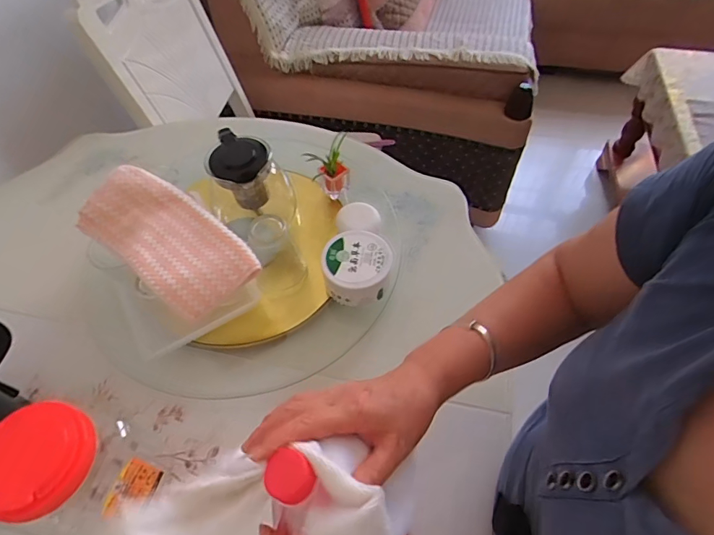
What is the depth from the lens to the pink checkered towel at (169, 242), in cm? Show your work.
Edges: (102, 184), (231, 296)
Actual size across the view ~ 20.9 cm
Apparent size = sqrt((231 - 102)**2 + (296 - 184)**2) = 171 px
Focal length ~ 430 px
Distance = focal length * actual size / apparent size = 430 * 20.9 / 171 = 52.6 cm
